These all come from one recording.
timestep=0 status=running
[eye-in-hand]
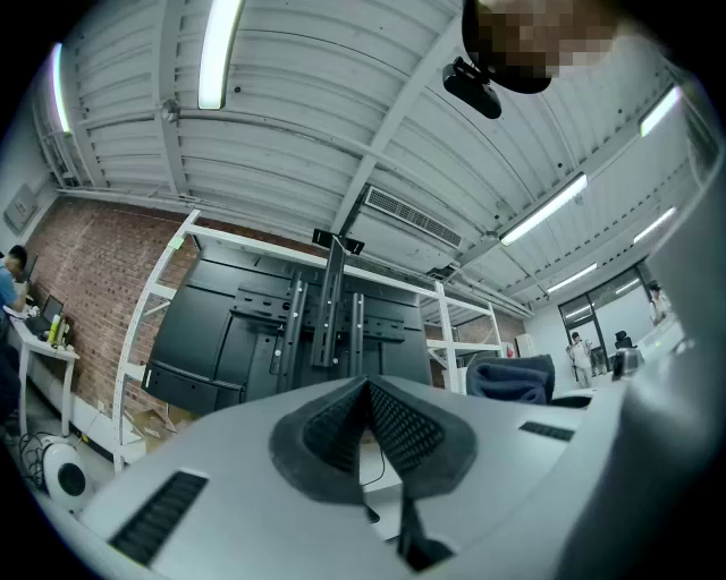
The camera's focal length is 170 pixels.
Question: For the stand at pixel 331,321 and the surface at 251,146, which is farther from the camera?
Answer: surface at 251,146

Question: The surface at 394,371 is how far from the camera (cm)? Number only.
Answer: 68.1

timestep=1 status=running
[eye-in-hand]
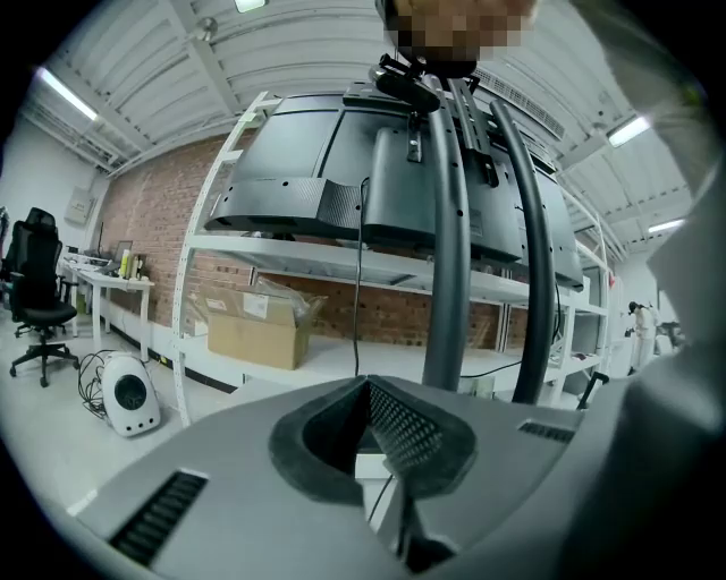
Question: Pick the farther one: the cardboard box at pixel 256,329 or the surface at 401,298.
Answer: surface at 401,298

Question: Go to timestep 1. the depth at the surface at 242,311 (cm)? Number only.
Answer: 46.6

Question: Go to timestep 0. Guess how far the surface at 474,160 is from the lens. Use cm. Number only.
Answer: 121.1

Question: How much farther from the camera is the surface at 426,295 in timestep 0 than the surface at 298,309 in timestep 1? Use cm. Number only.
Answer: 83.3

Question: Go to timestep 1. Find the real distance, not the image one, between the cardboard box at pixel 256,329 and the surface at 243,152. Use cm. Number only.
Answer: 54.8

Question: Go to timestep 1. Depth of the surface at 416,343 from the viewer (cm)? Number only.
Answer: 122.2

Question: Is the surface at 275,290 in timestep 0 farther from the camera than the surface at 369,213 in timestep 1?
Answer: yes

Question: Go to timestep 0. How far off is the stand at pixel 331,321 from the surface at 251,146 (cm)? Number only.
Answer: 189.6

